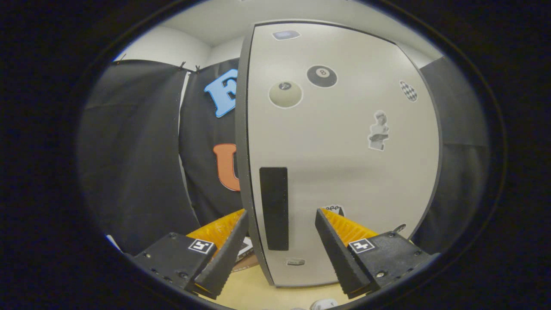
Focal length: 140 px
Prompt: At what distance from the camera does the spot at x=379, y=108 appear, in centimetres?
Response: roughly 15.6 cm

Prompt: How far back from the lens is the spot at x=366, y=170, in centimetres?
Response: roughly 17.2 cm

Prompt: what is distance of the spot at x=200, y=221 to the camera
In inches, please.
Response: roughly 31.0 in

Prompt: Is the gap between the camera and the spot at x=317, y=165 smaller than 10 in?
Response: yes

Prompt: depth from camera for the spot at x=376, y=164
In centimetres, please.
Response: roughly 16.9 cm

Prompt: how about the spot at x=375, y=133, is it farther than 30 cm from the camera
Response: no

